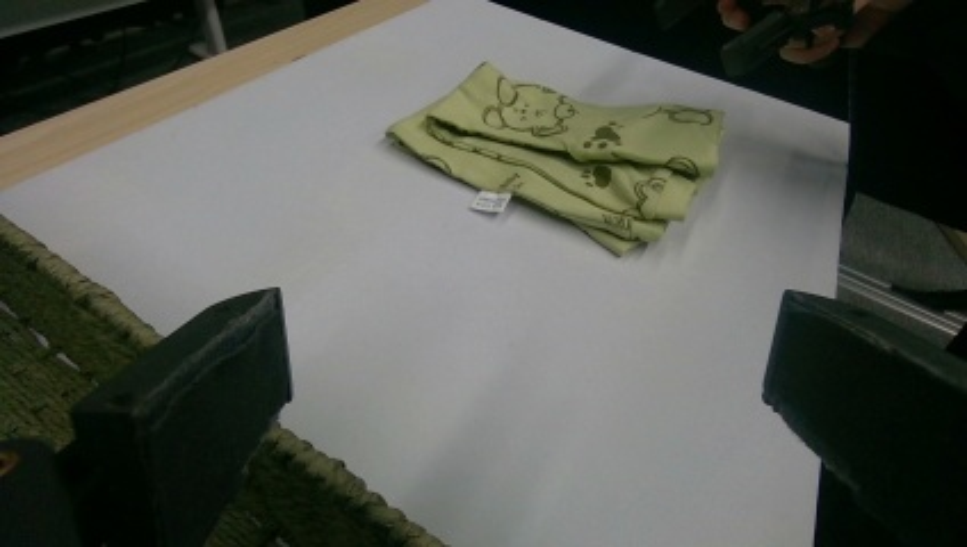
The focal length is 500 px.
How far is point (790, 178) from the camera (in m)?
0.440
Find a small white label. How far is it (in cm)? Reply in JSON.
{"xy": [491, 201], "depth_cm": 36.1}
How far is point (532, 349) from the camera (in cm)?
28.6
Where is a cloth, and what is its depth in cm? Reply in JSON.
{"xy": [605, 165], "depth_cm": 37.8}
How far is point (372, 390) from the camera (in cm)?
25.7
